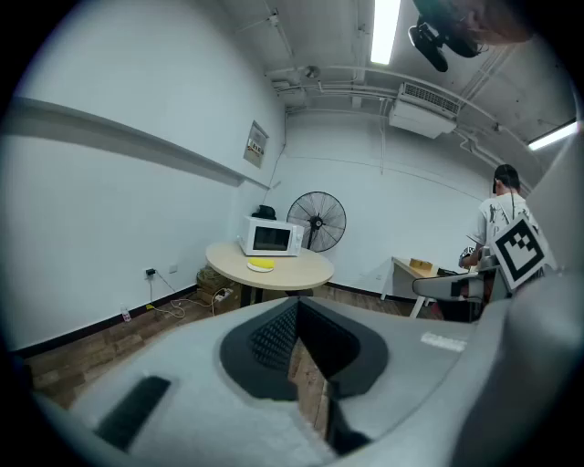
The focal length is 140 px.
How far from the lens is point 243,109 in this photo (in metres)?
1.268

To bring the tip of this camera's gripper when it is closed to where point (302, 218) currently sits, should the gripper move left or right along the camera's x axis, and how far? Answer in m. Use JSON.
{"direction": "right", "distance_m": 0.094}

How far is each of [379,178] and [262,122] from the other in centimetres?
201.5

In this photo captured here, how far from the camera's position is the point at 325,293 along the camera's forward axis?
201.2 centimetres

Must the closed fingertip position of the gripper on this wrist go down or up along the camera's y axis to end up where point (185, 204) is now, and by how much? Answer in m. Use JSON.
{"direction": "up", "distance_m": 0.318}

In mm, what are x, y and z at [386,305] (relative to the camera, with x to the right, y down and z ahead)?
(1484, 1198, 1829)

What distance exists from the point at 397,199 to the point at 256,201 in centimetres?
231.3

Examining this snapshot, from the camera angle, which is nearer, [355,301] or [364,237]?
[355,301]

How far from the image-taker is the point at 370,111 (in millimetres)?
1785

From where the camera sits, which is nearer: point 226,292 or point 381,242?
point 226,292

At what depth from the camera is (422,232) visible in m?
1.827

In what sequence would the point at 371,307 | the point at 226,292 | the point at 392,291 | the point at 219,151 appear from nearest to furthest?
the point at 219,151
the point at 226,292
the point at 371,307
the point at 392,291

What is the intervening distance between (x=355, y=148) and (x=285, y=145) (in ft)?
4.200

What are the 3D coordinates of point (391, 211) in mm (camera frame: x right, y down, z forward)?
(1578, -328, 1955)

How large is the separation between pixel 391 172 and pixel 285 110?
2.241 metres

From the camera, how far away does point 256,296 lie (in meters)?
1.362

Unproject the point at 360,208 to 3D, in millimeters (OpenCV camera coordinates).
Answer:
(1069, -370, 2082)

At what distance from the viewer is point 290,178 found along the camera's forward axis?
235.7cm

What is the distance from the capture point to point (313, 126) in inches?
86.52

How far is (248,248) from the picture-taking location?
0.907 m

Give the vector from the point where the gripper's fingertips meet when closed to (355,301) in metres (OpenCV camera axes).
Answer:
(0.922, 1.025, 1.767)

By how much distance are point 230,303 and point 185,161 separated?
1544mm

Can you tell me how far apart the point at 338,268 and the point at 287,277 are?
1714 mm

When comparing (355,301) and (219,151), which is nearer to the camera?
(219,151)

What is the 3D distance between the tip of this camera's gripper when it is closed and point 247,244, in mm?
857

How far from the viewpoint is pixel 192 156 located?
105.2cm

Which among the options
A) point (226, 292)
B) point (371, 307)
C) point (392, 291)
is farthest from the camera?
point (392, 291)
